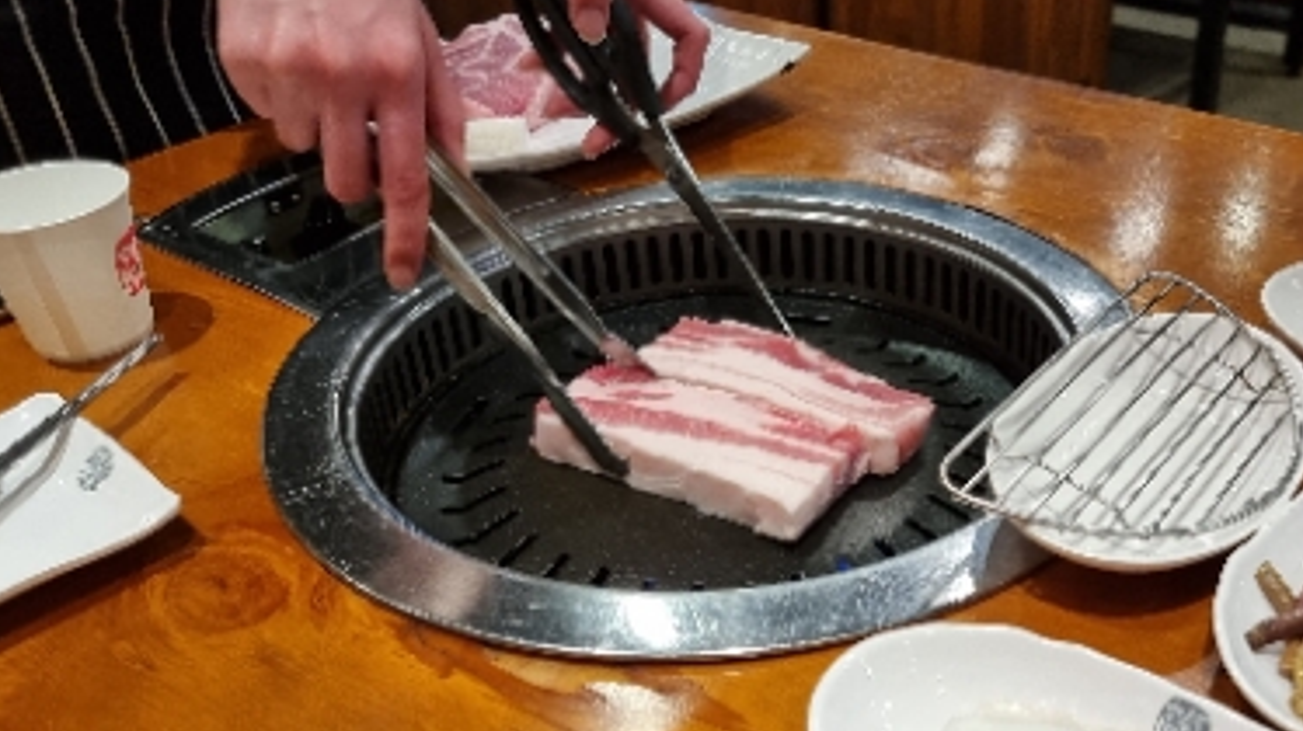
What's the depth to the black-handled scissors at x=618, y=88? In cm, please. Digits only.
87.9

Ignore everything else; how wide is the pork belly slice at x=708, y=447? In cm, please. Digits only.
4.7

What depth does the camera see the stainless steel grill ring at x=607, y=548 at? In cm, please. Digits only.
73.6

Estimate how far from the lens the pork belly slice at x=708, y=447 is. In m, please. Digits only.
0.745

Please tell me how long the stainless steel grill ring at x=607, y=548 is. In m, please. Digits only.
0.354

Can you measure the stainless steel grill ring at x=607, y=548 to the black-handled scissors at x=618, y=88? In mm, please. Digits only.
249

